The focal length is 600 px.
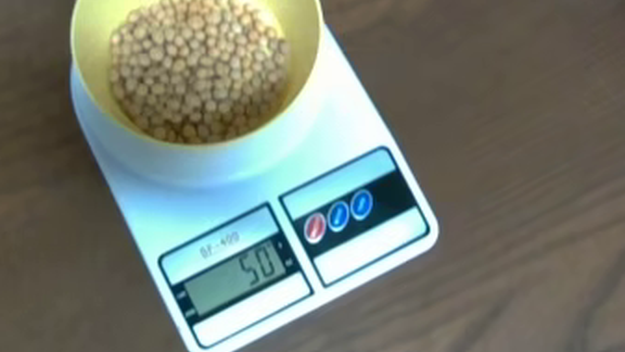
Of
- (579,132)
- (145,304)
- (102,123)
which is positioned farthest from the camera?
(579,132)

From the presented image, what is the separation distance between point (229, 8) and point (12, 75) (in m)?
0.142

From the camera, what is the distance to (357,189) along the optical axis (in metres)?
0.336

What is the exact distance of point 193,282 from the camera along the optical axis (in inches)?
12.27

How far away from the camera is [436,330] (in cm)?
33.9

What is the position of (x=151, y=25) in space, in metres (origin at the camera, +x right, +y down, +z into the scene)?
(-0.086, -0.080, 0.315)

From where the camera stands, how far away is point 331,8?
0.388 metres

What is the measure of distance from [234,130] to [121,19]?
0.086 m

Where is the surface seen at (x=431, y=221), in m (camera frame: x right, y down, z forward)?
(0.063, 0.025, 0.340)

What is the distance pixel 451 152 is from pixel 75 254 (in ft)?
0.744

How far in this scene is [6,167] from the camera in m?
0.335

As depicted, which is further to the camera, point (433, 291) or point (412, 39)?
point (412, 39)

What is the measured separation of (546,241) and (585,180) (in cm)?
4.5

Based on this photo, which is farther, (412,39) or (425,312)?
(412,39)

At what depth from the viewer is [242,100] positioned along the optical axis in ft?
1.036

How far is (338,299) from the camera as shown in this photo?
33.7cm

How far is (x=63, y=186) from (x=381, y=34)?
0.214 meters

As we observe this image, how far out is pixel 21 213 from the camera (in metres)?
0.328

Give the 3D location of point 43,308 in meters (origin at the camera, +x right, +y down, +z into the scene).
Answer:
(-0.150, 0.074, 0.315)

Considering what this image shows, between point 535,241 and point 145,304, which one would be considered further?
point 535,241

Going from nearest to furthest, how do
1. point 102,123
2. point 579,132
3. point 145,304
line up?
point 102,123 → point 145,304 → point 579,132

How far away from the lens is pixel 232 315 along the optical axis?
0.311 meters
